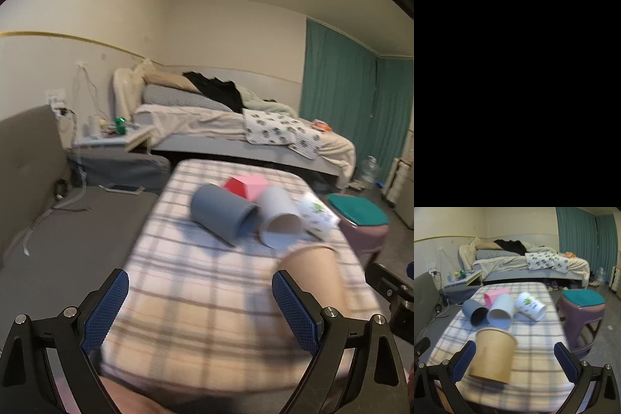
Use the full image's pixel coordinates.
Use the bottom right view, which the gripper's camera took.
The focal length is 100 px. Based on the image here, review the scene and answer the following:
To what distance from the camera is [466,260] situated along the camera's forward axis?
129.2cm

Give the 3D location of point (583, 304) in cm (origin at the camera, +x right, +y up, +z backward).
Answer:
(34.4, 3.5, -43.1)

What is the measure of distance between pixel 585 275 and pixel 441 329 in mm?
1965

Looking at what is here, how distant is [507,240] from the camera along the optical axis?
227.0 cm

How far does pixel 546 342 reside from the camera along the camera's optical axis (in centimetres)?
23.2

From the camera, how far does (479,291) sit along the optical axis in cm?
53.8

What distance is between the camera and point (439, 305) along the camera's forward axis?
2.541 ft

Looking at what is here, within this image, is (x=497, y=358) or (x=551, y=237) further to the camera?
(x=551, y=237)

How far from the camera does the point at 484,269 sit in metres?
1.406

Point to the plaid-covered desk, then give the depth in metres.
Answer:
[536,339], 0.244 metres

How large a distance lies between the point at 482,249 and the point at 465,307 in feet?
5.686

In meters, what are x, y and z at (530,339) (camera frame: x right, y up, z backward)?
(0.033, -0.074, -0.245)

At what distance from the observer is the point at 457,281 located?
3.264ft

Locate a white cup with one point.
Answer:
[501,312]

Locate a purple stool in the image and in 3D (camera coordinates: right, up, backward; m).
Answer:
(582, 315), at (0.335, -0.021, -0.423)

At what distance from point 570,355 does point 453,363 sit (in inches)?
4.06

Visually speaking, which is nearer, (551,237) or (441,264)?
(441,264)

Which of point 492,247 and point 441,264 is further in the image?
point 492,247

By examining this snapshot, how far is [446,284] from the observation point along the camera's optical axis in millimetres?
1020

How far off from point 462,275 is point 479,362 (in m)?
1.155

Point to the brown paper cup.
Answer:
(493, 354)

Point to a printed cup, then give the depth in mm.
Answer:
(531, 308), 277 mm

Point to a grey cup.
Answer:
(475,312)
